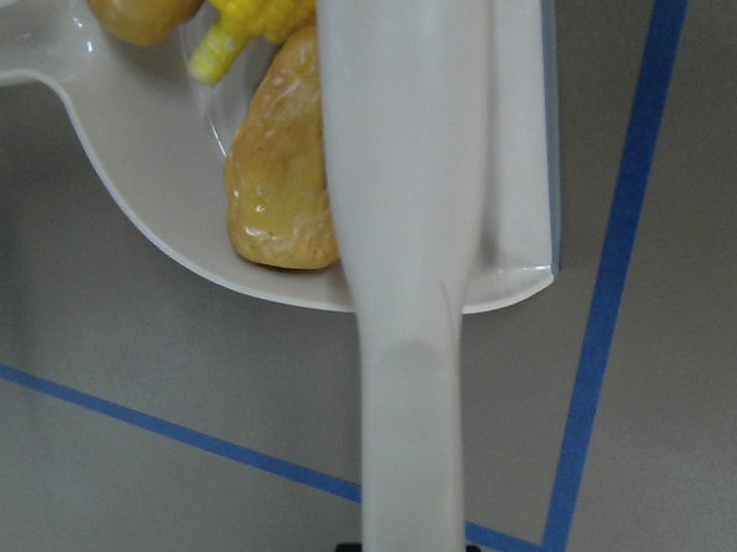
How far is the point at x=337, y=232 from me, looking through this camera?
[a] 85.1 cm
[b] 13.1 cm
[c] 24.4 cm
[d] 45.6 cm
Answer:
b
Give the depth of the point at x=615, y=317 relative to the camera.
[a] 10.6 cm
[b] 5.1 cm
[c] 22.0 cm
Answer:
c
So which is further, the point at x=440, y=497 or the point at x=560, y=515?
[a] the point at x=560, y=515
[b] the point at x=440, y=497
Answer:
a
